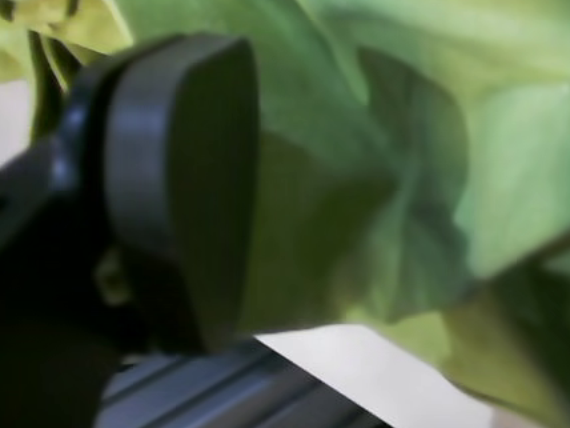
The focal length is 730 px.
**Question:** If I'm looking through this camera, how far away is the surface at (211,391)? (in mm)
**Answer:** Roughly 326 mm.

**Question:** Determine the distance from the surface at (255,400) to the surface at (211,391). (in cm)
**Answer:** ~1.9 cm

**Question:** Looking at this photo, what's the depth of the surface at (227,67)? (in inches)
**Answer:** Approximately 3.7 in.

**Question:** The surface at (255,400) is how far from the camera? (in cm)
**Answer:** Maybe 32.5 cm.

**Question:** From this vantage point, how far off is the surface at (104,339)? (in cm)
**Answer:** I'd estimate 9.2 cm.

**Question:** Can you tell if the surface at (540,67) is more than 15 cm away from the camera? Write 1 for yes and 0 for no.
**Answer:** 0

